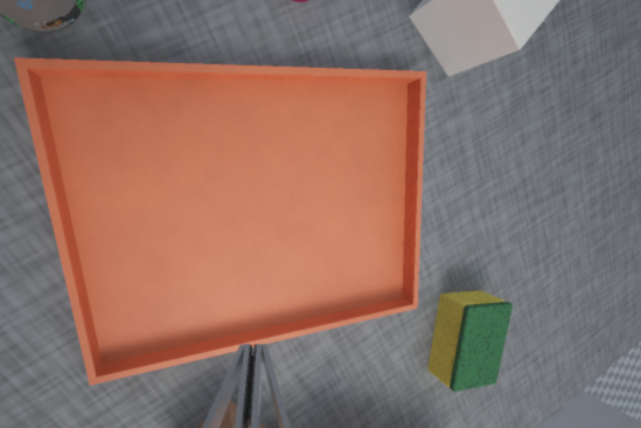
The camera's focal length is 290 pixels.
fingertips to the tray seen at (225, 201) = 13.7 cm
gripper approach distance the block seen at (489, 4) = 15.5 cm
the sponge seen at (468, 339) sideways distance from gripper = Right by 19.0 cm
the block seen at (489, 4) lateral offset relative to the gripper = Right by 14.9 cm
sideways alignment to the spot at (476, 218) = Right by 21.3 cm
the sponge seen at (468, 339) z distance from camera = 27.4 cm
